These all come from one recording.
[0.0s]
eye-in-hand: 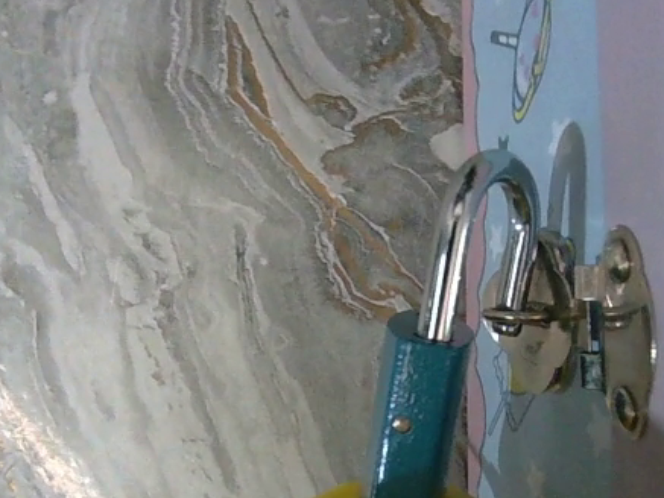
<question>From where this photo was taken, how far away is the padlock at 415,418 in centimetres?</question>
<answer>6.5</answer>
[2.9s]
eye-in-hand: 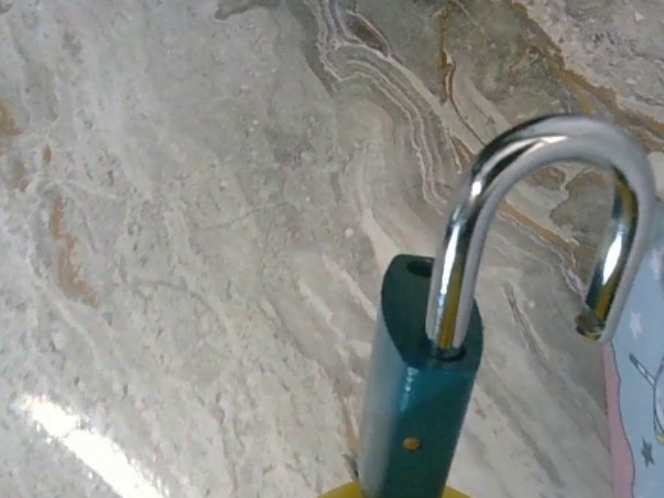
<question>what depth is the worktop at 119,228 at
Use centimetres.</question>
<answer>17.1</answer>
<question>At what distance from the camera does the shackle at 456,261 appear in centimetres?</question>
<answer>5.6</answer>
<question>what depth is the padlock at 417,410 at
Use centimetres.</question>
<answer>6.0</answer>
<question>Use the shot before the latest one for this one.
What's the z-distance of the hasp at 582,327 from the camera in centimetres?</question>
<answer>6.8</answer>
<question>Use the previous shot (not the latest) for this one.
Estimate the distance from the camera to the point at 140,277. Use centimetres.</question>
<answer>12.5</answer>
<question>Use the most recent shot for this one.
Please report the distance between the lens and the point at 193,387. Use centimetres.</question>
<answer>16.3</answer>
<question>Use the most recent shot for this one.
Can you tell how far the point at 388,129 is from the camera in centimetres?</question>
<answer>16.7</answer>
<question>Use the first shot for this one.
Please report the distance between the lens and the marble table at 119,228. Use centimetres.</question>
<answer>12.5</answer>
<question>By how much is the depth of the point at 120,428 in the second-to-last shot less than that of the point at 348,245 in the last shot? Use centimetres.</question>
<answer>4.0</answer>
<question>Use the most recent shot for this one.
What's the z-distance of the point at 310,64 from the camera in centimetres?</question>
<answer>17.2</answer>
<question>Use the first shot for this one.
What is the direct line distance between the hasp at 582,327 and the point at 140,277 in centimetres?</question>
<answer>8.9</answer>
